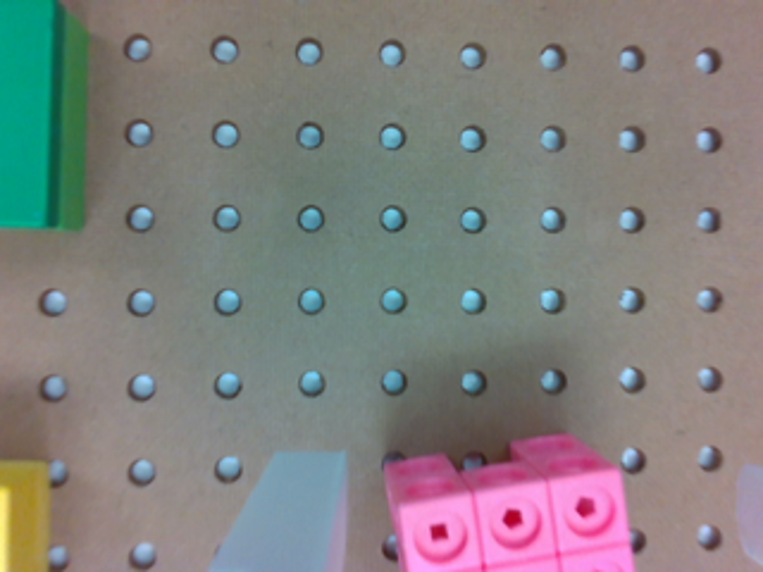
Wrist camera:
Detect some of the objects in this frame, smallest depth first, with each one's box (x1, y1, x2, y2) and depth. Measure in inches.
- pink toy block: [386, 467, 482, 572], 7.4 in
- green block: [0, 0, 88, 229], 7.4 in
- pink toy block: [460, 462, 556, 567], 7.5 in
- pink toy block: [534, 450, 629, 555], 7.5 in
- yellow block: [0, 462, 50, 572], 7.9 in
- pink toy block: [510, 434, 594, 462], 8.7 in

